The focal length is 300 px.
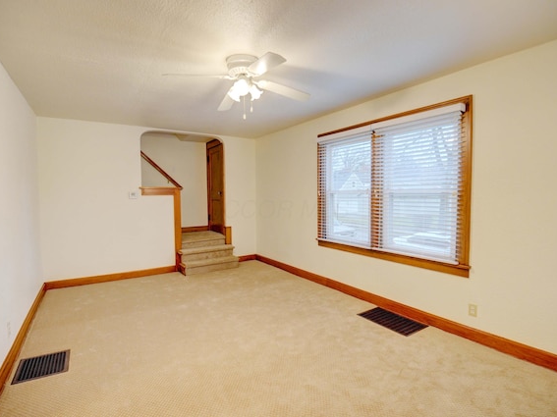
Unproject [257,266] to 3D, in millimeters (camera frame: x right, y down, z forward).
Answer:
(-370, 1052, 5476)

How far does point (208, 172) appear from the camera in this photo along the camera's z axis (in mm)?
6650

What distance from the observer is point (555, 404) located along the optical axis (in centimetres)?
181

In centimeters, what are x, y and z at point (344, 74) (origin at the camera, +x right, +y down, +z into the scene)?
(60, -123, 273)

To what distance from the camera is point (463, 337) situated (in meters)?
2.67

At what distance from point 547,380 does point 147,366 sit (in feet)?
9.49

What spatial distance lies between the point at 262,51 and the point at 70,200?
375 centimetres

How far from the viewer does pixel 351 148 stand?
152 inches

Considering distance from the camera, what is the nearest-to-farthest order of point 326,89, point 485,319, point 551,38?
point 551,38
point 485,319
point 326,89

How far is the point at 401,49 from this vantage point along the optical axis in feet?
7.41

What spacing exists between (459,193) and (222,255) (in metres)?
3.96

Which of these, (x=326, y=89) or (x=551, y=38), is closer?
(x=551, y=38)

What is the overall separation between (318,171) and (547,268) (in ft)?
9.11

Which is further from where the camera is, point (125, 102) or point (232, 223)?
point (232, 223)

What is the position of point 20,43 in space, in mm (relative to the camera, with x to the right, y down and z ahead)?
(-1837, -1176, 2188)

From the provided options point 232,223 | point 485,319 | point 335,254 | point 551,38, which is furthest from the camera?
point 232,223

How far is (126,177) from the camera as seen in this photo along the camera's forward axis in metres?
4.78

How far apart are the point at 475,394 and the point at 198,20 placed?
297 centimetres

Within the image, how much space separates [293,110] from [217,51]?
1.74 metres

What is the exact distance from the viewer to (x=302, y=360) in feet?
7.77

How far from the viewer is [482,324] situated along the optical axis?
257cm

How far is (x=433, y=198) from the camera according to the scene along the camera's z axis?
2.91 m

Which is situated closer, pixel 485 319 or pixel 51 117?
pixel 485 319
